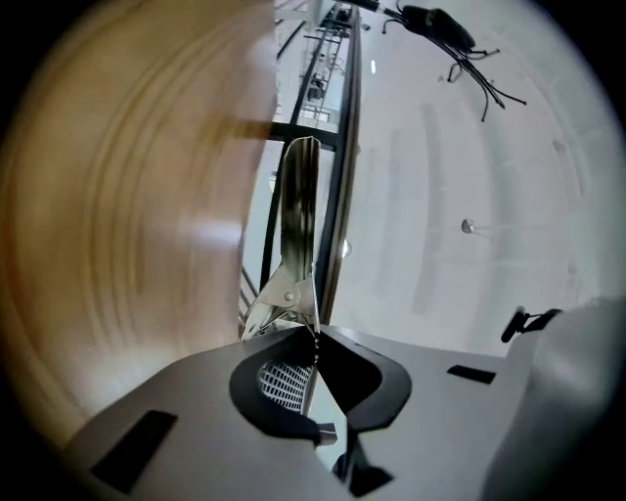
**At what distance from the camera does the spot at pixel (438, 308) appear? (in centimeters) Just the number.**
231.9

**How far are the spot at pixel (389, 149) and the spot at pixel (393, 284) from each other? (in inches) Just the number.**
174.1

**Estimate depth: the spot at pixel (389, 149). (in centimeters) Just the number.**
407.9

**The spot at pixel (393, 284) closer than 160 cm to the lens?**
No.

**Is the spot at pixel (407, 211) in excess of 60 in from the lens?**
Yes.

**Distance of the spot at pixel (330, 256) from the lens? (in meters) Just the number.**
0.469

